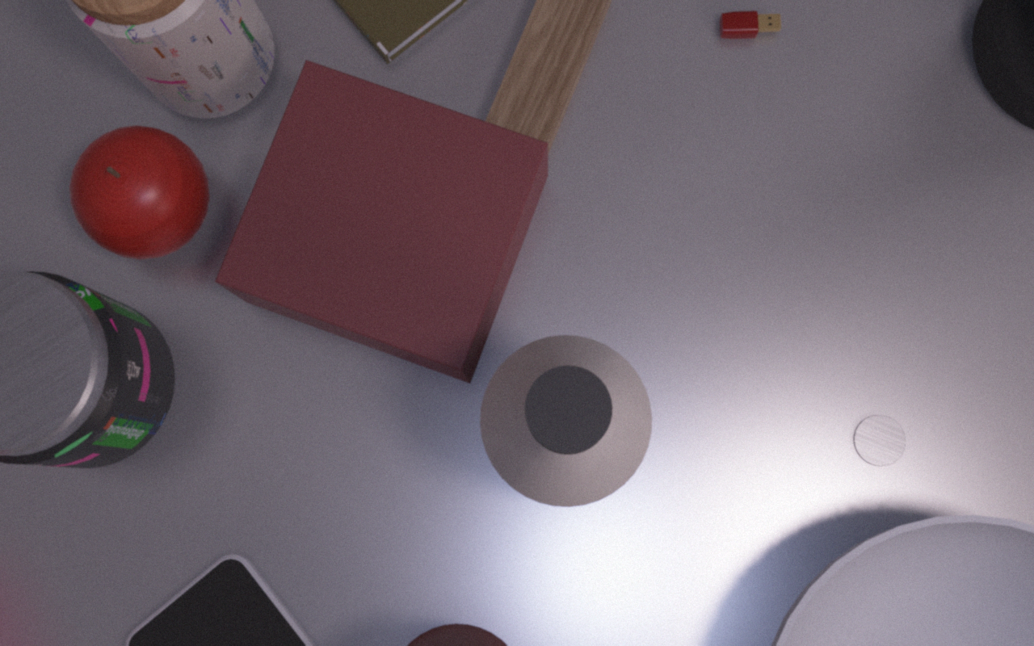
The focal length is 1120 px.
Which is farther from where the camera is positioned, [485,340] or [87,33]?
[87,33]

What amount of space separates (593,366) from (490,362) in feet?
0.516

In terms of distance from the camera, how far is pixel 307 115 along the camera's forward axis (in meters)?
0.532

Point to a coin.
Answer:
[879,440]

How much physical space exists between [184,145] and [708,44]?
0.274m

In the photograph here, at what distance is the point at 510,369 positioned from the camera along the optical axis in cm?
43.2

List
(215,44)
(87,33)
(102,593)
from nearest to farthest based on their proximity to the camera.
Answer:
(215,44)
(102,593)
(87,33)

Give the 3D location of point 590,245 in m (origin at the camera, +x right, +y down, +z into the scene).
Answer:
(0.038, -0.040, 0.577)

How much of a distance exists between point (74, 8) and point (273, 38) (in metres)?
0.130

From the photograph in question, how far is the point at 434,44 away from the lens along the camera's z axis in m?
0.596

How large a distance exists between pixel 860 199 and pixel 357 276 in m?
0.261

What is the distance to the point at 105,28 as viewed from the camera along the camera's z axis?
1.588 feet

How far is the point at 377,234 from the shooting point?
522mm

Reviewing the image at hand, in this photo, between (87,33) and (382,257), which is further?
(87,33)

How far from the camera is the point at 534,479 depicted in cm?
42.1

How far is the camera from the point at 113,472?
22.28 inches

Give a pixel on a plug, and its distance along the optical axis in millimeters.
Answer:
(747,24), 582 millimeters

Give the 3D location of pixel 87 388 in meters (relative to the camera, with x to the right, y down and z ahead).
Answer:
(-0.182, 0.028, 0.475)

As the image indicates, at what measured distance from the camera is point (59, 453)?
0.490 metres
